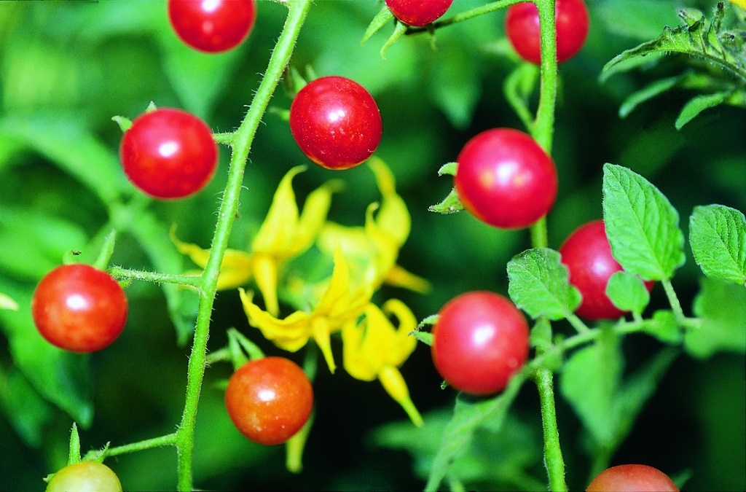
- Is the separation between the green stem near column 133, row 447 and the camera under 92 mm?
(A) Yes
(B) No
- B
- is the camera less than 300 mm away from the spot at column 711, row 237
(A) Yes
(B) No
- A
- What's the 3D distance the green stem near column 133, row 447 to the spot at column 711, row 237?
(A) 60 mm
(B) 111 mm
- B
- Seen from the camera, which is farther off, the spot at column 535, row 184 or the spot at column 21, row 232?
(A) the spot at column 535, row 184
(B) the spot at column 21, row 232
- B
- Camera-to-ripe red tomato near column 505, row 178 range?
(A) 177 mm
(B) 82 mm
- A
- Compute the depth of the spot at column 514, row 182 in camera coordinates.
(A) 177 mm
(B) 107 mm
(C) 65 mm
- A
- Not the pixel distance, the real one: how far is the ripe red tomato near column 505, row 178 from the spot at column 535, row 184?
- 5 mm
